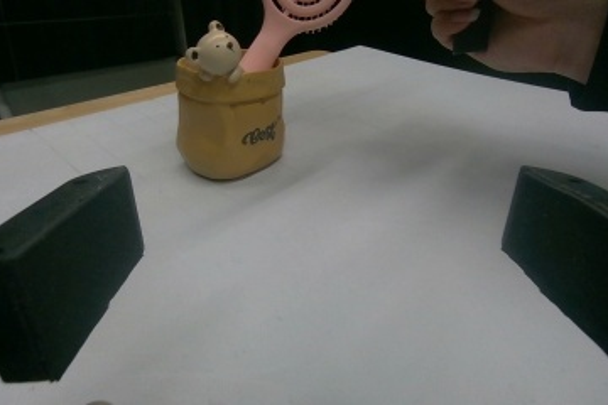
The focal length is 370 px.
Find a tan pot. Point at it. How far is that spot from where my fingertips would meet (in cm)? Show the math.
Where the fingertips would meet: pixel (320, 187), depth ≈ 10.8 cm
Tan pot: pixel (230, 130), depth ≈ 25.3 cm
Ahead = object depth - fingertip depth = 25.3 - 10.8 = 14.5 cm
Right of the fingertips ≈ -5.6 cm
Down from the fingertips ≈ -4.5 cm
Straight-line distance = √(ahead² + right² + down²) = √(14.5² + (-5.6)² + (-4.5)²) = 16.2 cm
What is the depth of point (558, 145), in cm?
35.4
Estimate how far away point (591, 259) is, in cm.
6.5
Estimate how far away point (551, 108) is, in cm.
44.7
